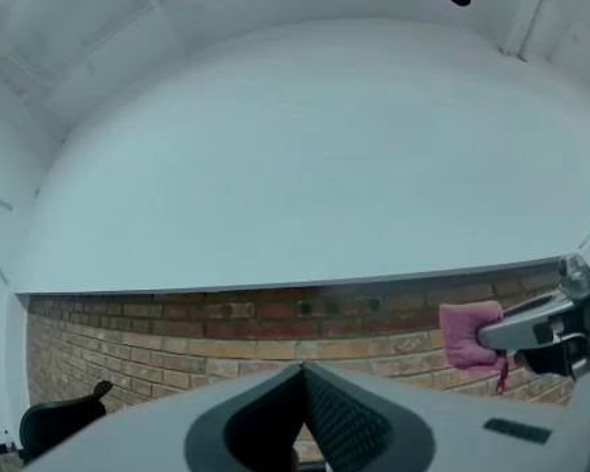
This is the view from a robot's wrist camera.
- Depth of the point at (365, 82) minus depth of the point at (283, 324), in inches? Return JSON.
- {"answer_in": 3.9}
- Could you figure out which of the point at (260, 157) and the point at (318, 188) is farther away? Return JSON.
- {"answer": "point at (260, 157)"}
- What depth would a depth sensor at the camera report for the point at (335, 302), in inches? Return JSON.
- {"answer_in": 21.8}
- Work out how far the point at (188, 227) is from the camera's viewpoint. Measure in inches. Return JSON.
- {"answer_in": 22.4}
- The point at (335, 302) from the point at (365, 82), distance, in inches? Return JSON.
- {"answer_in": 30.5}
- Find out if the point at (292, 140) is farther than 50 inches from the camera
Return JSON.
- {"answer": false}
